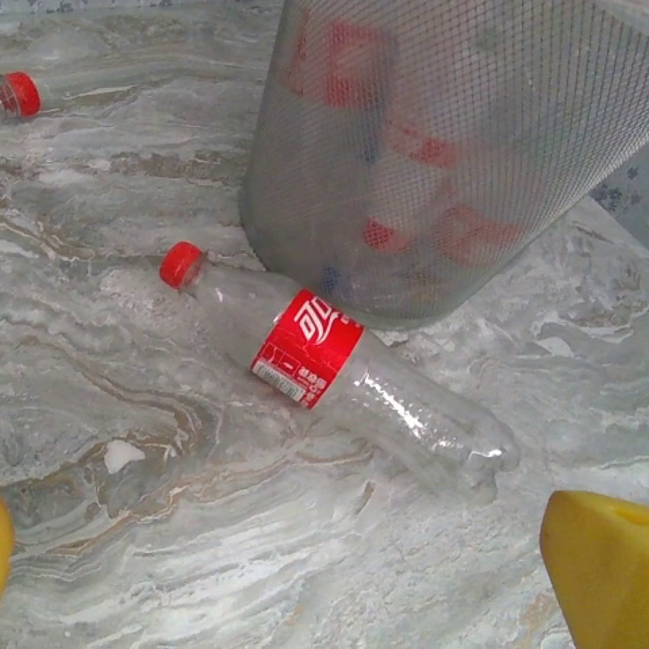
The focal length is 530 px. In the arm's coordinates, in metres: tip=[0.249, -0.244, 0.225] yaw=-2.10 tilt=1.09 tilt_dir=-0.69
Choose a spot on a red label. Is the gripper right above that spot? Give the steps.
Red label: pixel (306, 349)
Going straight down, the gripper lands at: (151, 637)
Error right in the image ~ 0.063 m
Error up in the image ~ 0.141 m
Image right, in the arm's axes = (cos(yaw), sin(yaw)) = (cos(-2.10), sin(-2.10)) = (-0.505, -0.863)
Image up, in the arm's axes = (-sin(yaw), cos(yaw)) = (0.863, -0.505)
Move = error right * image right + error up * image up = 0.063 * (-0.505, -0.863) + 0.141 * (0.863, -0.505) = (0.090, -0.126) m
New position = tip + move = (0.249, -0.244) + (0.090, -0.126) = (0.339, -0.370) m
Distance to move = sqrt(0.090**2 + (-0.126)**2) = 0.155 m
Lined up (within 0.02 m)? 0.155 >= 0.02, so no
